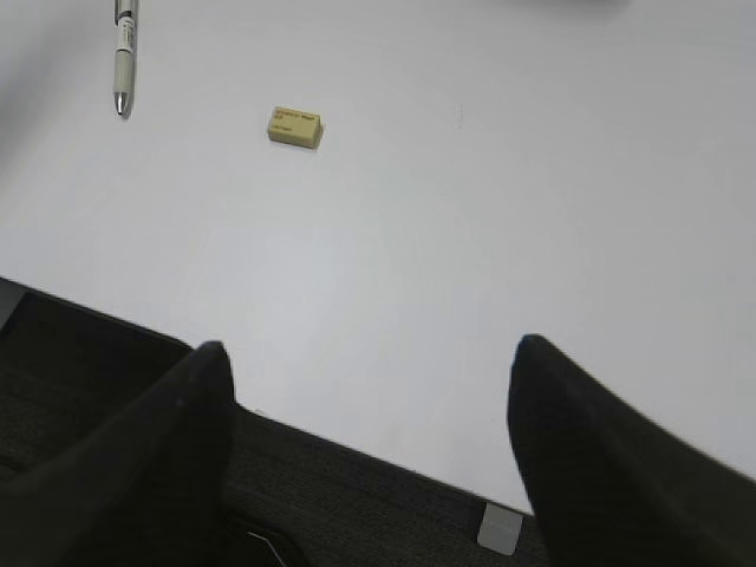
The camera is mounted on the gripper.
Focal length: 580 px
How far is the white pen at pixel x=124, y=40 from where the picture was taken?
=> 16.4 in.
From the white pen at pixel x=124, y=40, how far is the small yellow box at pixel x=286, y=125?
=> 5.7 in.
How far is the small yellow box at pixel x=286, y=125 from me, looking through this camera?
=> 15.0 in.
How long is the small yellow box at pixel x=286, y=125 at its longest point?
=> 1.4 in.
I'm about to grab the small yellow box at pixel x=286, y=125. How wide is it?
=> 0.9 in.
